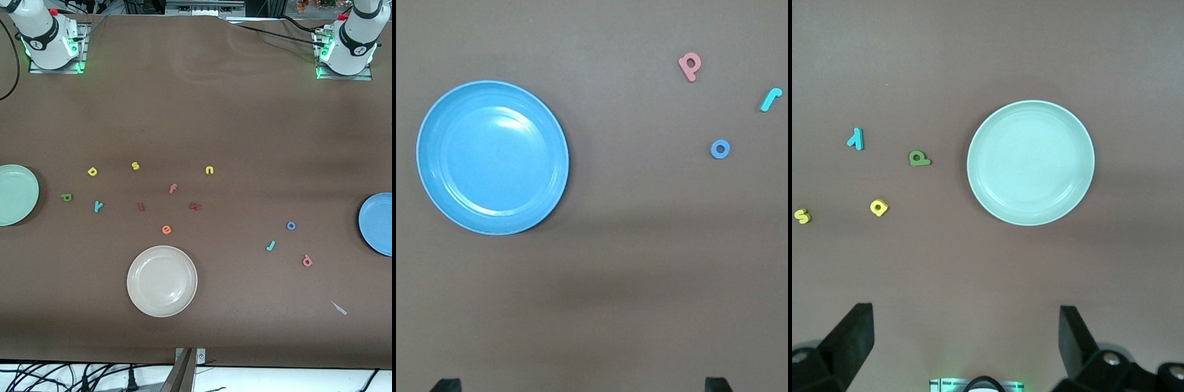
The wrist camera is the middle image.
From the jaws, how far left or right is the blue plate located at (x=493, y=157)? Answer: Left 14.7cm
How much further along its pointing direction must the tool tip go to reach the level of the blue plate located at (x=493, y=157)? Answer: Around 39.6cm
